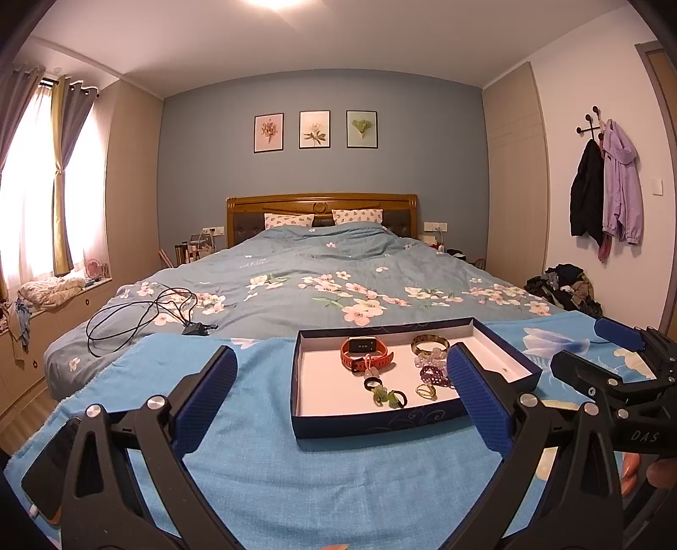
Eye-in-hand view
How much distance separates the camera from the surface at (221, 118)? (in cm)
About 211.8 centimeters from the camera.
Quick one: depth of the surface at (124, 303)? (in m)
0.697 meters or so.
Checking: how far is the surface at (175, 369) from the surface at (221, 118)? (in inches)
About 105.9 inches apart.
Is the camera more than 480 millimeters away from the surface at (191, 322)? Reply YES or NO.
YES
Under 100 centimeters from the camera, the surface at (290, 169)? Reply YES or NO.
NO
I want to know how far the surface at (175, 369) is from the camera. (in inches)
The camera is 11.6 inches from the surface at (175, 369).
